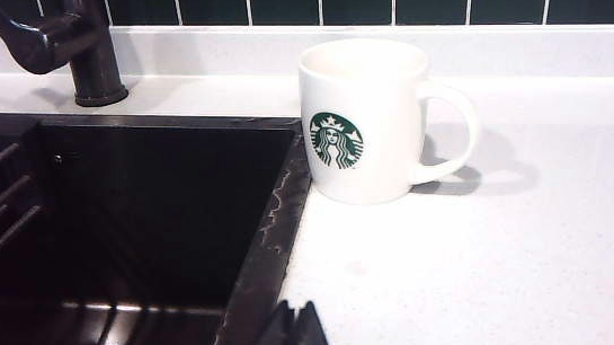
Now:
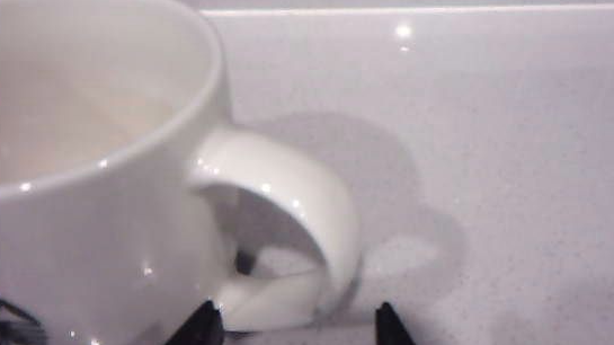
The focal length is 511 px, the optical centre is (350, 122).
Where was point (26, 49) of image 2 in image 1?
[342, 63]
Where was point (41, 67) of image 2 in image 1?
[345, 71]
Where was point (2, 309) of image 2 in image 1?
[354, 132]
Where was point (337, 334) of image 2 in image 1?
[469, 197]
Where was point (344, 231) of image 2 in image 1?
[476, 118]
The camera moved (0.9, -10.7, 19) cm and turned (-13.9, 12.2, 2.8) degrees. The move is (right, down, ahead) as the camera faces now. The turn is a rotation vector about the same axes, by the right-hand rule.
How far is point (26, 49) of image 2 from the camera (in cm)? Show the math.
In image 1: (342, 63)
Lens distortion: small
Corrected for the turn = (342, 63) rotated by (13.9, -12.2, -2.8) degrees = (220, -70)
Parallax in x = 220 - 26 = 194 px
Pixels from centre = 220 - 350 = -130 px
Depth = (focal length * move right - pixels from centre * move ahead) / parallax = (511 * 0.9 - (-130) * 19) / 194 = (459.9 - (-2470)) / 194 = 2929.9 / 194 = 15.1 cm
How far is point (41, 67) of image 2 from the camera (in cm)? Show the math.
In image 1: (345, 71)
Lens distortion: small
Corrected for the turn = (345, 71) rotated by (13.9, -12.2, -2.8) degrees = (224, -60)
Parallax in x = 224 - 41 = 183 px
Pixels from centre = 224 - 350 = -126 px
Depth = (focal length * move right - pixels from centre * move ahead) / parallax = (511 * 0.9 - (-126) * 19) / 183 = (459.9 - (-2394)) / 183 = 2853.9 / 183 = 15.6 cm
